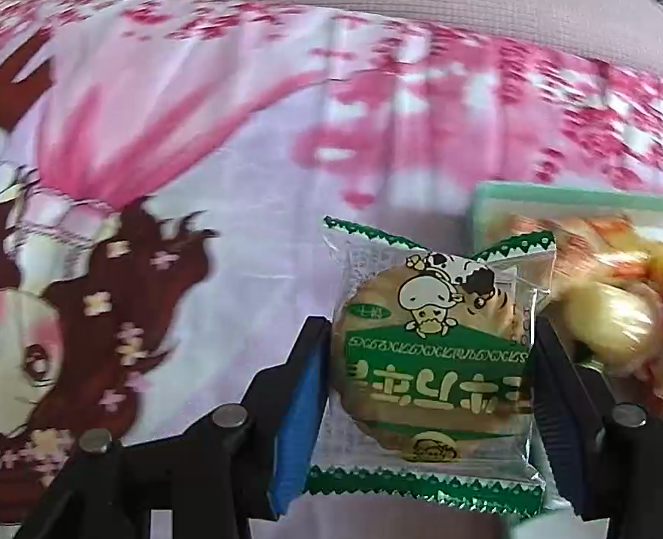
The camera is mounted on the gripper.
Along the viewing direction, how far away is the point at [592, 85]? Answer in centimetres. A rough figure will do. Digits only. 31
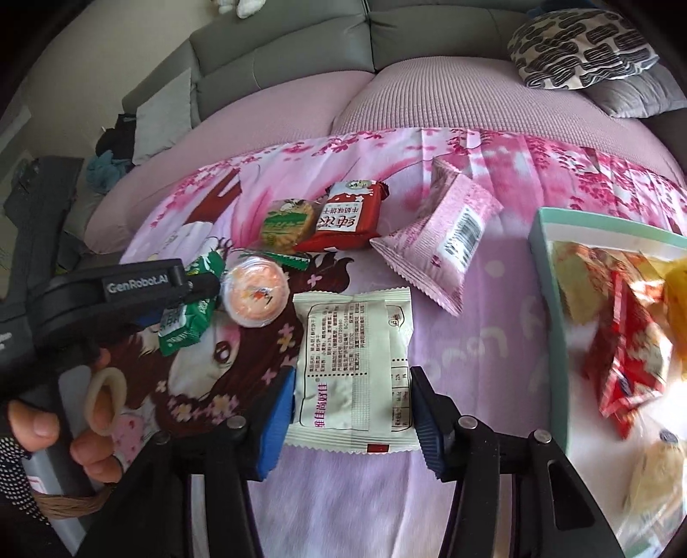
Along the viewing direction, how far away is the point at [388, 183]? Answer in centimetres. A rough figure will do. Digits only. 22
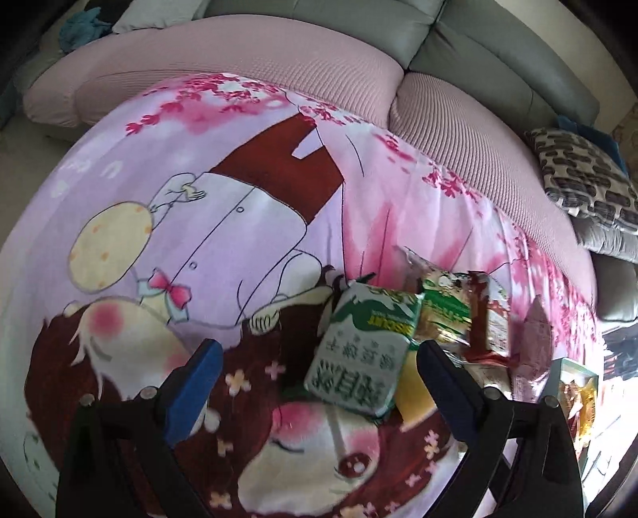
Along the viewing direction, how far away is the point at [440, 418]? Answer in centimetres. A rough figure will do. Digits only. 13
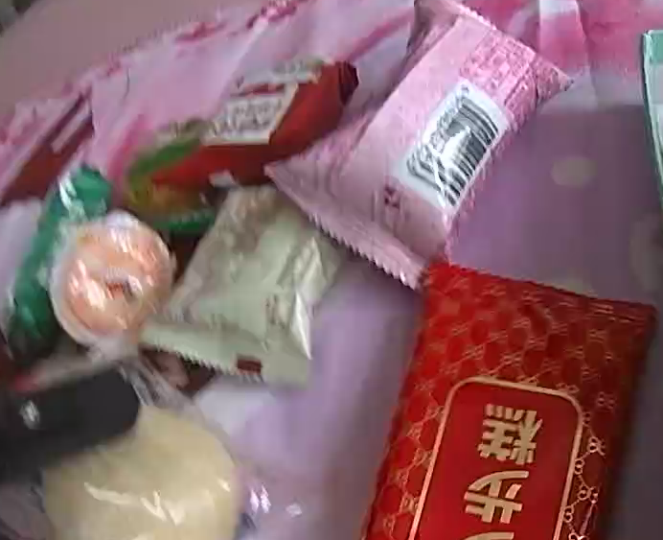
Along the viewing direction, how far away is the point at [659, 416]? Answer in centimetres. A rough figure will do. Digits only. 12
